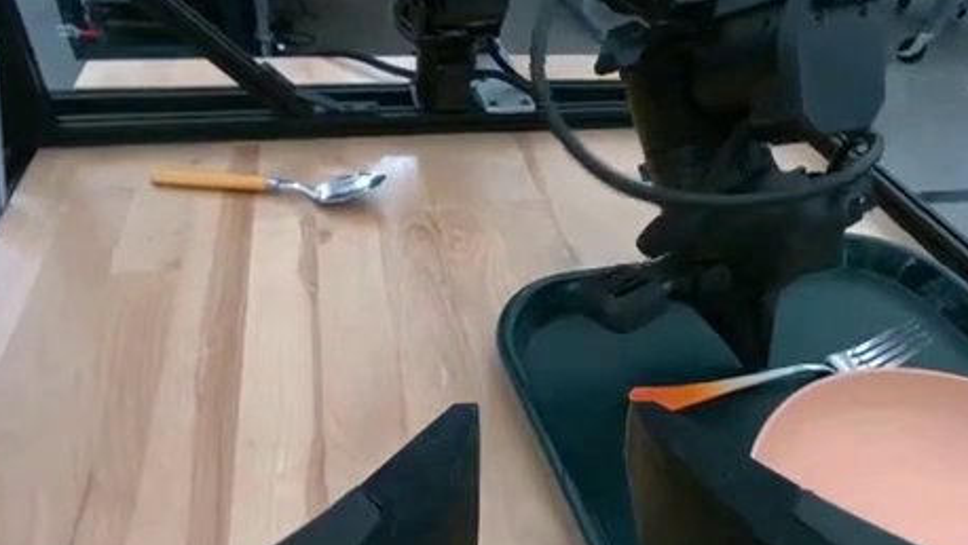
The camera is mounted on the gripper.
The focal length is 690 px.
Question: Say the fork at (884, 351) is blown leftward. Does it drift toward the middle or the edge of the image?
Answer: the middle

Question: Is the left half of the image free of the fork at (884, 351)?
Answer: yes

